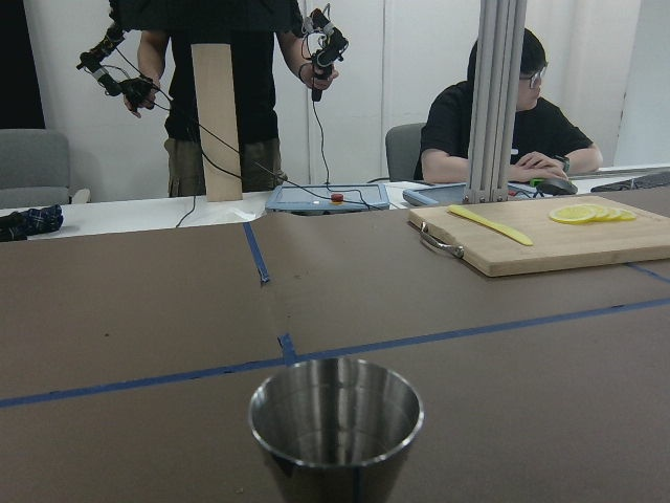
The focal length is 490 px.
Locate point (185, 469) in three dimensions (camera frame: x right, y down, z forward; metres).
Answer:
(-0.083, 0.120, 0.270)

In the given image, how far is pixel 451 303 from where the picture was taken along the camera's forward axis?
46.4 centimetres

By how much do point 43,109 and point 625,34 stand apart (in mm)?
2736

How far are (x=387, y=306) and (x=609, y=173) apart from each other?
142.2 cm

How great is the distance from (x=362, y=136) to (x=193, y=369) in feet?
8.13

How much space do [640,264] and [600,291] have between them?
10.8cm

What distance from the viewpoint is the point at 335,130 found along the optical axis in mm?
2661

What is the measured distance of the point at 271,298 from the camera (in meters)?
0.48

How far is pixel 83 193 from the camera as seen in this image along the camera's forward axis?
203.7 cm

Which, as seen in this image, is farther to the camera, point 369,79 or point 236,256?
point 369,79

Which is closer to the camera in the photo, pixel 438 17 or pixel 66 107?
pixel 66 107

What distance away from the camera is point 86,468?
0.27 m

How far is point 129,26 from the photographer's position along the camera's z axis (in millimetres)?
1133

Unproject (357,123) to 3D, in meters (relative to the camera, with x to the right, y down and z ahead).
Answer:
(0.121, -0.722, 2.680)

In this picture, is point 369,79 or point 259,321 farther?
point 369,79

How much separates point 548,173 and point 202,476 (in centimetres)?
141.0

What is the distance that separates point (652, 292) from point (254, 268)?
0.41m

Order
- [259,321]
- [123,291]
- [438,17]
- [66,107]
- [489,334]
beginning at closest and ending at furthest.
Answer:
[489,334] → [259,321] → [123,291] → [66,107] → [438,17]

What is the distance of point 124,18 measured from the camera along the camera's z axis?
1125 millimetres

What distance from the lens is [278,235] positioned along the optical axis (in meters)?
0.67

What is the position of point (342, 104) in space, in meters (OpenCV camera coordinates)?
(0.040, -0.809, 2.626)

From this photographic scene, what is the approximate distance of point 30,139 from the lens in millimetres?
2075

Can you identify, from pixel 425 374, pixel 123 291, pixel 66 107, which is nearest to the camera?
pixel 425 374
